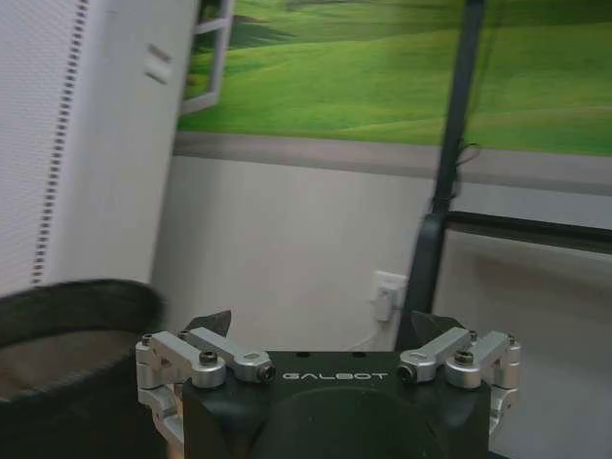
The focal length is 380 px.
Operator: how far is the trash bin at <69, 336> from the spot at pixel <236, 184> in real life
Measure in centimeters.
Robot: 78.9
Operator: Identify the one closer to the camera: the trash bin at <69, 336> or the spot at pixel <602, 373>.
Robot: trash bin at <69, 336>
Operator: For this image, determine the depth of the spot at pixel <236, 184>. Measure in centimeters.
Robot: 120.6
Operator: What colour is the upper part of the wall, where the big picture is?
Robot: It is mostly bright green.
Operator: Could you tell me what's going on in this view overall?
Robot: A robot gripper with silver jointed fingers looks out at an indoor wall with a landscape picture along its upper part. A round dark container sits at the left in front of a tall white perforated panel or cabinet. A dark upright post with a horizontal bar stands on the right, near a plug in a wall socket.
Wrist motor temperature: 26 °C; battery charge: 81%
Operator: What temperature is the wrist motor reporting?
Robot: 26 °C
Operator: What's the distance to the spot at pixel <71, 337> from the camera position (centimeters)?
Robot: 47.1
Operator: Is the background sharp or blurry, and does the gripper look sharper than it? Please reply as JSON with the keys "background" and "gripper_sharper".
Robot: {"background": "blurry", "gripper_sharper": true}
